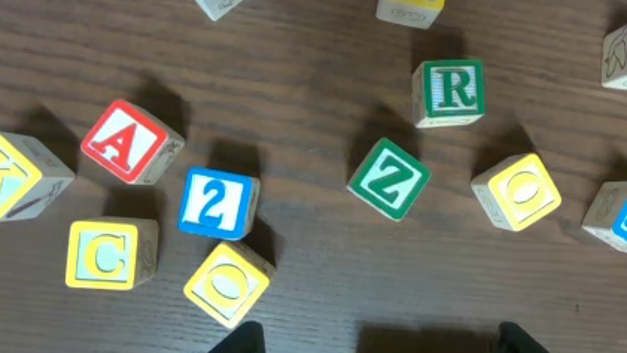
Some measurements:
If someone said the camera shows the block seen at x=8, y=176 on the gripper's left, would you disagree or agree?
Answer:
agree
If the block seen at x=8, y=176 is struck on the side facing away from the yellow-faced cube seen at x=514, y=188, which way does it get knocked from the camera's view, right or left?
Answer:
right
